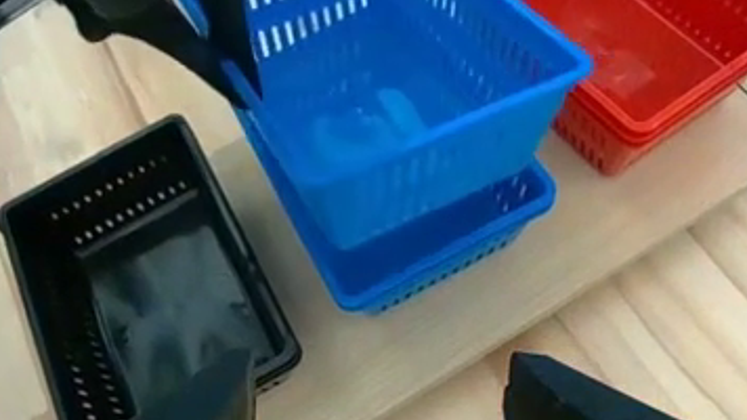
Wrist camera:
end effector approach offset of the red baskets located at (x=645, y=11): 341 mm
fingers to the black basket located at (x=145, y=303) forward along the gripper's axis: 264 mm
Aim at the red baskets located at (x=645, y=11) image vertical direction: up
lateral gap from the fingertips to the black basket located at (x=145, y=303): 114 mm left
left or right from the fingertips to the red baskets located at (x=645, y=11): right
